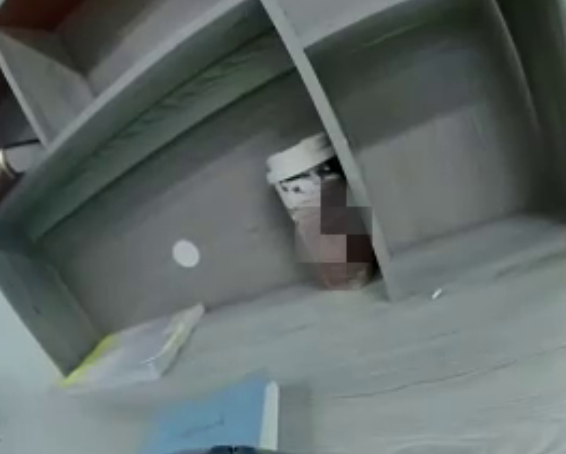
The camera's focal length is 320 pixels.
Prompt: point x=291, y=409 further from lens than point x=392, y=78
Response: Nope

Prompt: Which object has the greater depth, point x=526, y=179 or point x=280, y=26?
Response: point x=526, y=179

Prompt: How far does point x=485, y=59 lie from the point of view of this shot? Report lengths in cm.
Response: 36.6

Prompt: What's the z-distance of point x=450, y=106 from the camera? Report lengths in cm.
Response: 39.2

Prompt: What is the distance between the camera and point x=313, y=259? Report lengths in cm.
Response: 41.0

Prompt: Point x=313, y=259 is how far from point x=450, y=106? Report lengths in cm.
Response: 26.0

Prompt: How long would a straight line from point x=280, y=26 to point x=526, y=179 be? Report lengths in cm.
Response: 35.7

